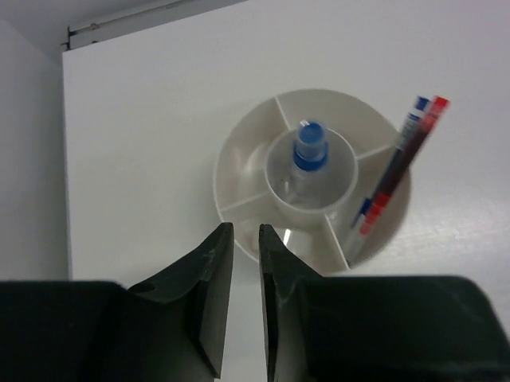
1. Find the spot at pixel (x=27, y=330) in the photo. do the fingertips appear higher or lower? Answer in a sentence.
The fingertips are higher in the photo.
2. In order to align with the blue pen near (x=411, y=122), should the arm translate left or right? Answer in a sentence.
Aligning the TCP with the blue pen requires a shift to the right.
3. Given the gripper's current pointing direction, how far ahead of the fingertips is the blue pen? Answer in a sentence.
The blue pen lies ahead of the gripper tips, along the gripper axis, by 0.089 meters.
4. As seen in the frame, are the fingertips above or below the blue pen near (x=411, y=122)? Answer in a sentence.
The fingertips appear below the blue pen near (x=411, y=122) in the frame.
